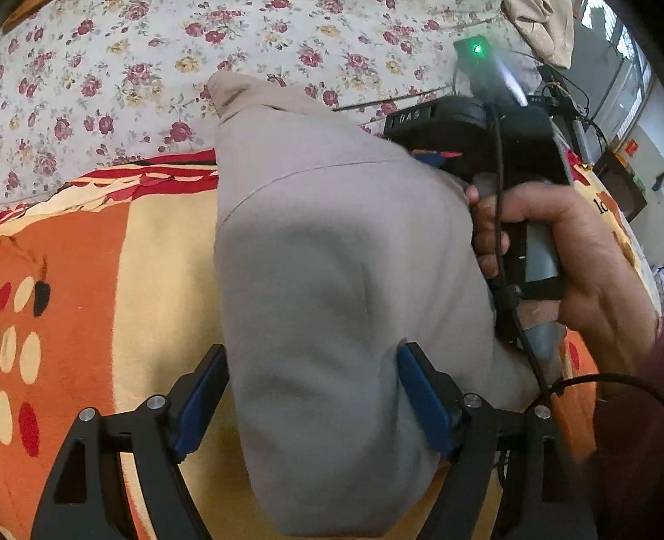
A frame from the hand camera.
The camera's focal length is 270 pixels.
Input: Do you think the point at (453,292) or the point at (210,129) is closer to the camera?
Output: the point at (453,292)
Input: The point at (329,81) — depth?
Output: approx. 10.2 inches
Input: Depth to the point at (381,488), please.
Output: approx. 3.1 inches
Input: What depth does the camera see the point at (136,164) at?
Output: approx. 8.6 inches
